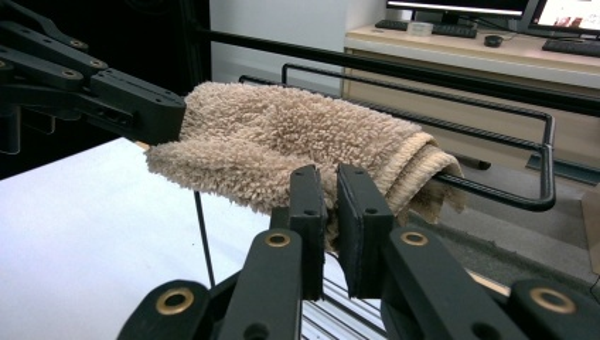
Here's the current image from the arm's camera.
**Question:** Determine whether the point at x=572, y=176 is positioned farther from the camera than the towel at x=283, y=142. (Y/N)
**Answer:** Y

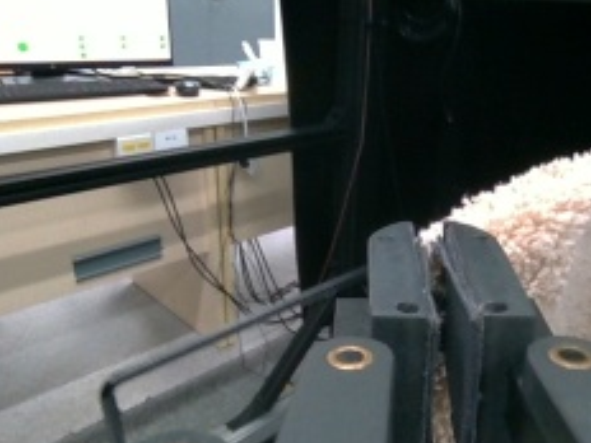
**Question:** Determine whether the point at x=70, y=291 is positioned farther from the camera than the point at x=240, y=365. (Y/N)
**Answer:** N

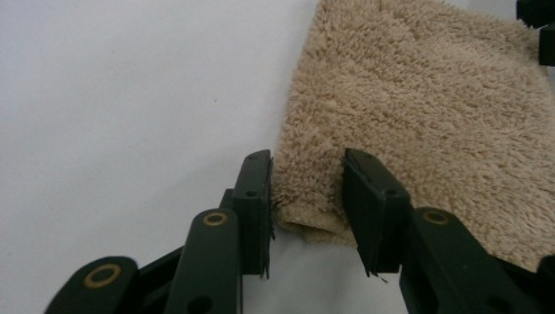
**Question:** Determine whether the towel at x=419, y=118 is positioned farther from the camera than the point at x=261, y=219. (Y/N)
**Answer:** Y

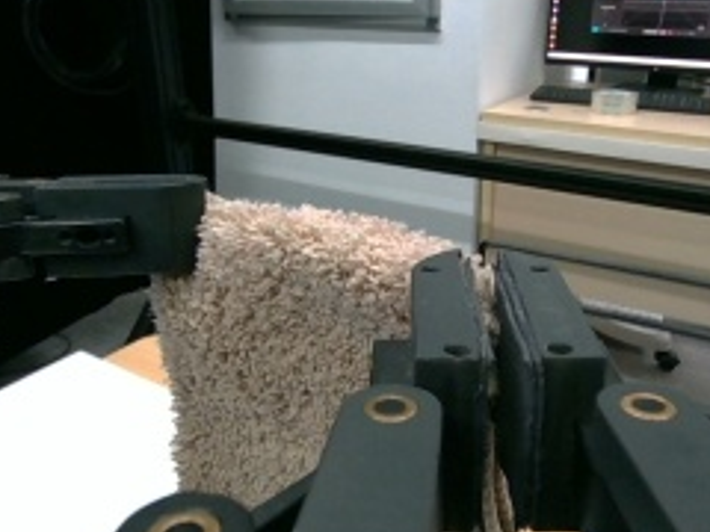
**Question:** Determine whether the point at x=13, y=415 is positioned farther from the camera than the towel at x=285, y=338. (Y/N)
**Answer:** Y

